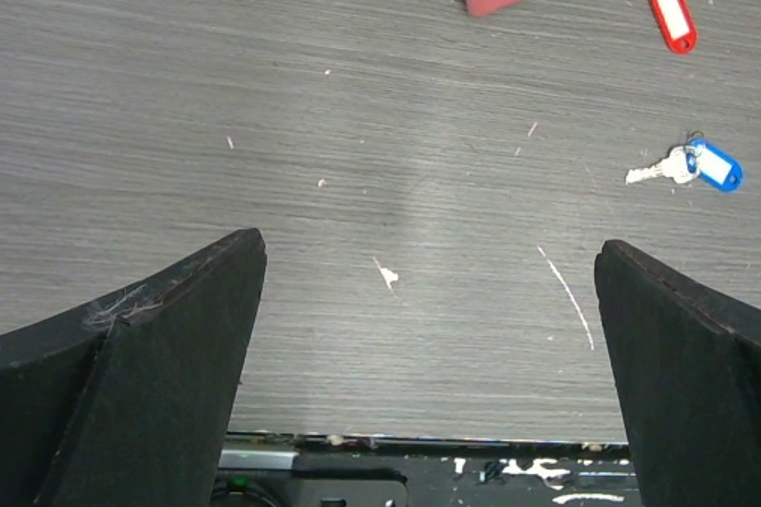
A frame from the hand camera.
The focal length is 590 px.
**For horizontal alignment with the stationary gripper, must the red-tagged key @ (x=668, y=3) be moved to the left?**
Yes

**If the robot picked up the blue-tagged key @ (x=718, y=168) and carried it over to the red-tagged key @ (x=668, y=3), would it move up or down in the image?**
Up

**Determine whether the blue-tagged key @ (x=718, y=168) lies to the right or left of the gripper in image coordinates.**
Right

